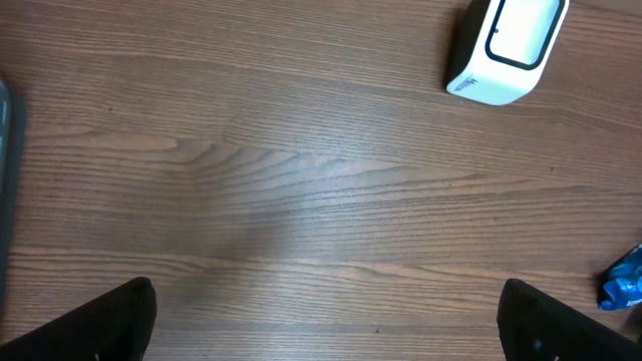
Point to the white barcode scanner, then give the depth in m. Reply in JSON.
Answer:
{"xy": [507, 50], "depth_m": 0.349}

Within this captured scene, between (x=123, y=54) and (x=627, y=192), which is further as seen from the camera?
(x=627, y=192)

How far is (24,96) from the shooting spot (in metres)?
0.324

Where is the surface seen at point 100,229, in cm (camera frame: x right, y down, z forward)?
(-22.8, 4.9, 33.2)

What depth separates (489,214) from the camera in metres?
0.416

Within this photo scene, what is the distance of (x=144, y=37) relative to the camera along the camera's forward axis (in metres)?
0.347

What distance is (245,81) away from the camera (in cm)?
36.5

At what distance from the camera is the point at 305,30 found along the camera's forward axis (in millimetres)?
380

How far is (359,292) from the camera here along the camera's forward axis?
38.1cm

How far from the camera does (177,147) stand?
34.9cm

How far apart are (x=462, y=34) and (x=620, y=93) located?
26.9 centimetres

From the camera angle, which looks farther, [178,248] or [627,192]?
[627,192]

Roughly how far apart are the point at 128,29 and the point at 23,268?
264mm

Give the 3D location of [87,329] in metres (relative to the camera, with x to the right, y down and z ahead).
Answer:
(-0.050, 0.031, 0.069)

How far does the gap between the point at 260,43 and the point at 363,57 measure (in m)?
0.123

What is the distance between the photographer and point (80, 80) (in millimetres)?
334

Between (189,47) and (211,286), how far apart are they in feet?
0.857
